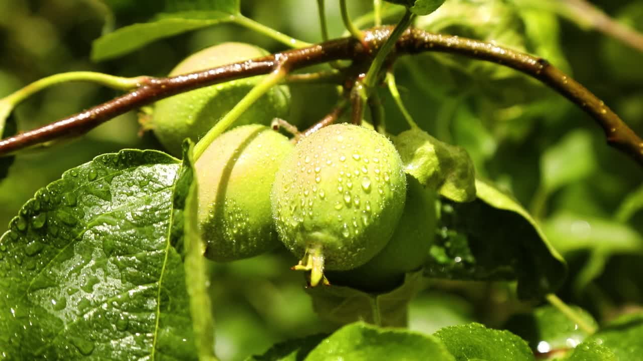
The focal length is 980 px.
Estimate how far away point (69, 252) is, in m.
0.249
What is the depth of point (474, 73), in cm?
34.0
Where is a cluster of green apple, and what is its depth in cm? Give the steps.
Position in the image: (299, 185)
Endpoints: (160, 103), (422, 260)
Apparent size = √((422 - 160)² + (260 - 103)²) = 305 px
Real size ≈ 7.9 cm
Distance = focal length · real size / apparent size = 980 · 7.9 / 305 = 25.4 cm
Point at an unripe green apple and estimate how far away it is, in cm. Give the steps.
Position in the image: (338, 197)
Endpoints: (311, 285), (367, 129)
Apparent size = √((367 - 311)² + (285 - 129)²) = 166 px
Real size ≈ 4.1 cm
Distance = focal length · real size / apparent size = 980 · 4.1 / 166 = 24.2 cm
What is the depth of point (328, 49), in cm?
27.8
